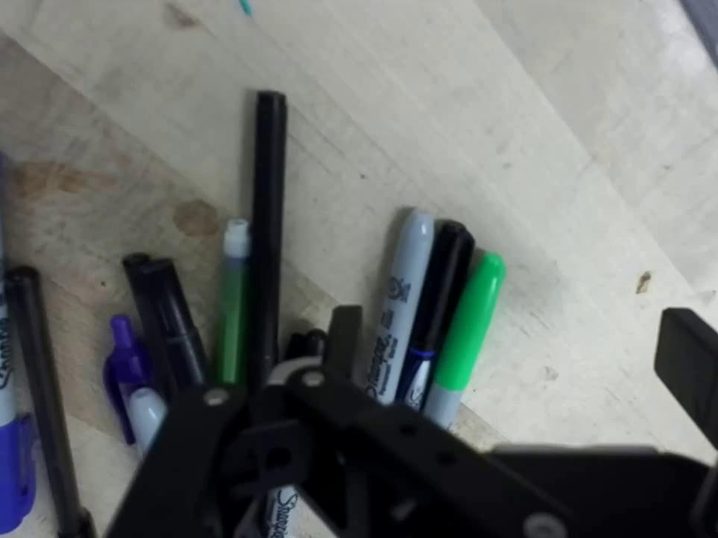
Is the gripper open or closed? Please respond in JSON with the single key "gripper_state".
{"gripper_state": "open"}
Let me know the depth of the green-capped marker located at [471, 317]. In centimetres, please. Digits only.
17.6
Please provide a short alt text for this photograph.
Assorted pens and markers lie on a worn, pale surface beneath a black robotic gripper.
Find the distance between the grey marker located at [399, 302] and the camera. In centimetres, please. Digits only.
17.5
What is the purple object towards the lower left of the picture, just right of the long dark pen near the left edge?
It appears to be a purple pen or marker cap with a clip.
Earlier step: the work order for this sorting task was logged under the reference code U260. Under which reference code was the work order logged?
The work order was logged under the reference code U260.
